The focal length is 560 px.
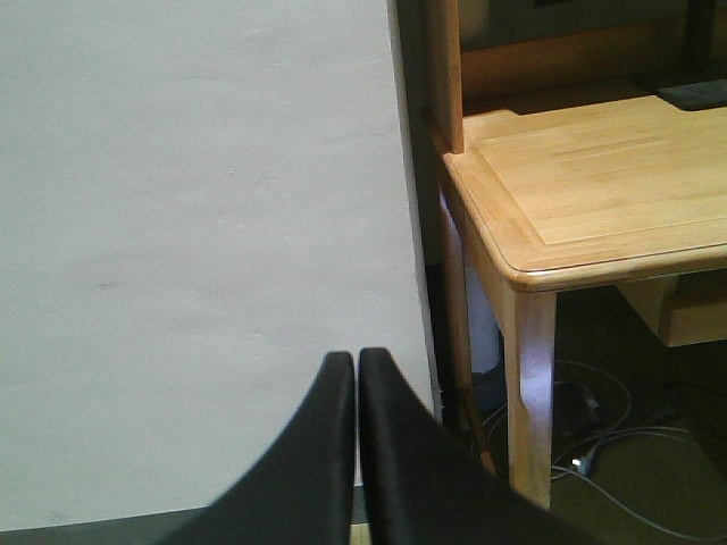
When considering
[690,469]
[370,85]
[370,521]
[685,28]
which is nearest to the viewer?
[370,521]

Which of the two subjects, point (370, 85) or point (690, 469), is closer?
point (370, 85)

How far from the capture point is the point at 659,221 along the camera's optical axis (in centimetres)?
52.5

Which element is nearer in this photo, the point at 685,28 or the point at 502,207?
the point at 502,207

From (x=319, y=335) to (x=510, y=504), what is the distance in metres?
0.819

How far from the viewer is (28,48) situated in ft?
2.127

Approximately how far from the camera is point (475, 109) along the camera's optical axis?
0.893 metres

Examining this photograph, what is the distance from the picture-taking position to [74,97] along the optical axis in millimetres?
679

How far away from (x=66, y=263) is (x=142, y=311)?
0.400 ft

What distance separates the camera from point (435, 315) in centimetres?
117.8

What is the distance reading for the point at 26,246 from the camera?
2.524ft

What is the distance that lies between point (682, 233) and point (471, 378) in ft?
2.597

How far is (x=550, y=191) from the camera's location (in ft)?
2.007

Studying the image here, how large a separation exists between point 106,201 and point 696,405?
1.282 meters

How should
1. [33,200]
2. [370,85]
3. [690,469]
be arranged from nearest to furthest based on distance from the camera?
[370,85] → [33,200] → [690,469]

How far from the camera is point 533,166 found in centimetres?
67.5

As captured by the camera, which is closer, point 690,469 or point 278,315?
point 278,315

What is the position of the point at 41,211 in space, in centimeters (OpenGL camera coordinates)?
(-40.5, 4.8, -74.6)

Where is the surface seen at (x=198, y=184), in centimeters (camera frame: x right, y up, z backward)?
(-20.0, 8.4, -74.3)

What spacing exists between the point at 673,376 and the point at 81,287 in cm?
129.4

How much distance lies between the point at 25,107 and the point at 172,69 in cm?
18.2

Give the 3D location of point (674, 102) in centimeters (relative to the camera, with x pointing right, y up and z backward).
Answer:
(44.2, 19.9, -77.5)

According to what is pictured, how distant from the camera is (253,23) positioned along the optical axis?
2.139 feet
